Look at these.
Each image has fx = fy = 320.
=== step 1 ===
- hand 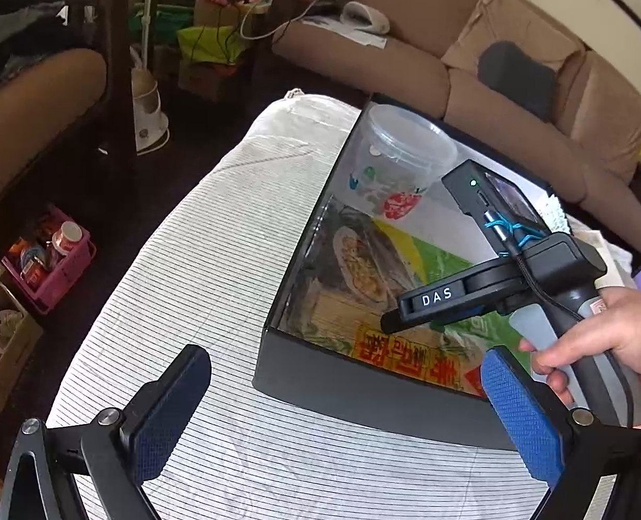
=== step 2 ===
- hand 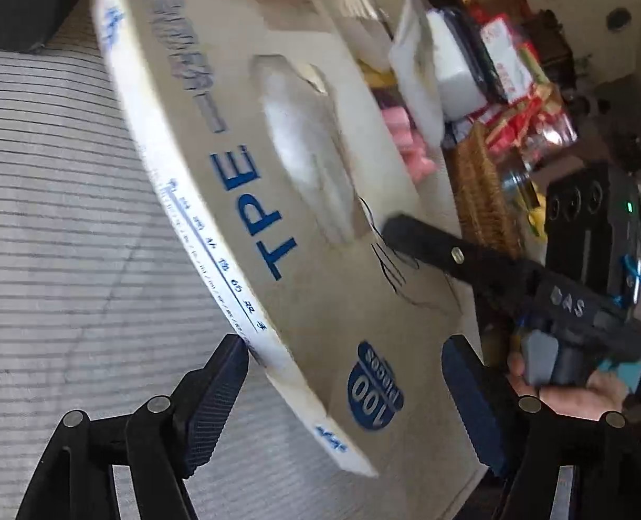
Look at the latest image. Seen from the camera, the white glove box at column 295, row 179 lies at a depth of 5 inches.
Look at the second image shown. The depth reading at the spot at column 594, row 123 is 86 inches.
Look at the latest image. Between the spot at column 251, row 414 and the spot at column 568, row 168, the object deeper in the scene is the spot at column 568, row 168.
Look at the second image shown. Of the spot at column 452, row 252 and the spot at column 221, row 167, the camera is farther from the spot at column 452, row 252.
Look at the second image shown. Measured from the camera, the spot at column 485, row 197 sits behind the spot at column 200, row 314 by 9 inches.
